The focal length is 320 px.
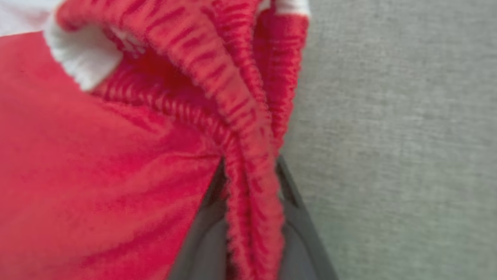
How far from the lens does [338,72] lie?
126 mm

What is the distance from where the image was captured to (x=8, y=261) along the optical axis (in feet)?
0.43

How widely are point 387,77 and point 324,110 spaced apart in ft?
0.09

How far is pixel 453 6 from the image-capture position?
12.5 cm

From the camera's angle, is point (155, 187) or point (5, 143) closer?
point (155, 187)

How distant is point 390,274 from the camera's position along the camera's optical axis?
0.326 feet

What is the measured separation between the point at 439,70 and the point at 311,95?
4.9cm

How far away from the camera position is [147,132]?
12.8 cm

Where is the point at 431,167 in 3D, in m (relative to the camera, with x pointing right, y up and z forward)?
(0.063, -0.009, 0.106)

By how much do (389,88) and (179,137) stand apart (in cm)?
8.2

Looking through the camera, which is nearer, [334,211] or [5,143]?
[334,211]

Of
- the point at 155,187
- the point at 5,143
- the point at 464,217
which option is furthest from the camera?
the point at 5,143

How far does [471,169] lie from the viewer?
10.3 cm

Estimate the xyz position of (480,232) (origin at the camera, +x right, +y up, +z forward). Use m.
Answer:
(0.074, -0.029, 0.097)

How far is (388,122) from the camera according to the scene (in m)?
0.12

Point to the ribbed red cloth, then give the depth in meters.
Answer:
[5, 171], 0.146 meters

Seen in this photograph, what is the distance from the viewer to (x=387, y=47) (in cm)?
12.5

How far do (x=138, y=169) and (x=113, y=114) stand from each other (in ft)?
0.09
